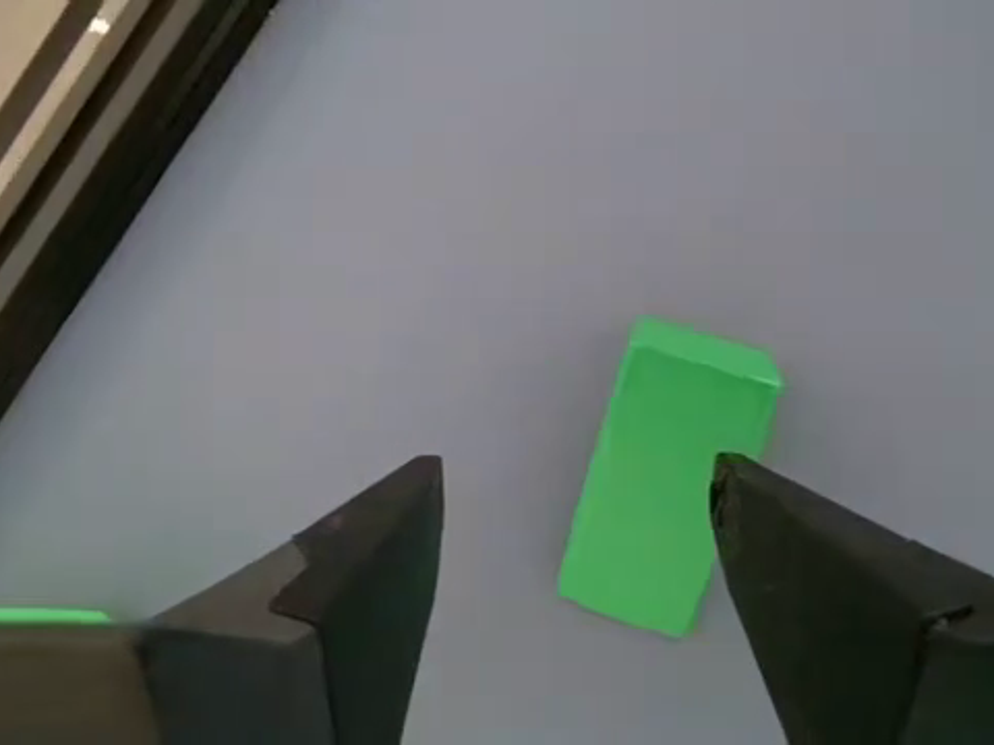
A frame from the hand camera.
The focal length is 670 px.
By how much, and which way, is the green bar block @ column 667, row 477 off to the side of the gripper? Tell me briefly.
Should be 1.9 centimeters right.
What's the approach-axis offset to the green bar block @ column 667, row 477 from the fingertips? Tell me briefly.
Close to 1.8 centimeters.
